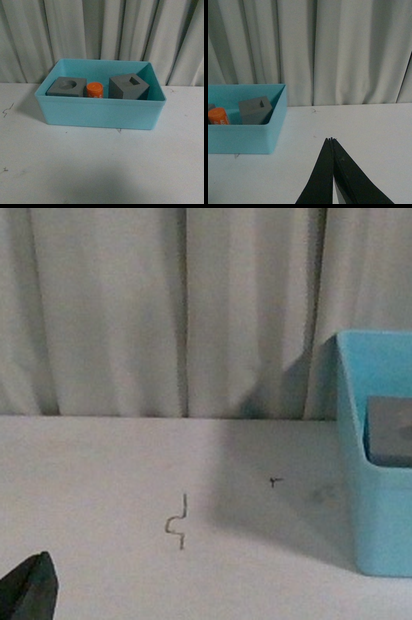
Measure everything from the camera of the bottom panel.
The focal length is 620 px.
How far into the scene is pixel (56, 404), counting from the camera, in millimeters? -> 659 mm.
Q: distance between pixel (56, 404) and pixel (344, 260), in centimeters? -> 32.5 cm.
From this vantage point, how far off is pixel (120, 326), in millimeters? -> 595 mm.
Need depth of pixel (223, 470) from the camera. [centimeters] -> 57.6 cm.
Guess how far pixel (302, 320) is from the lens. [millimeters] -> 586 mm.
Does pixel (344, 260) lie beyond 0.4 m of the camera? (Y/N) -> Y.
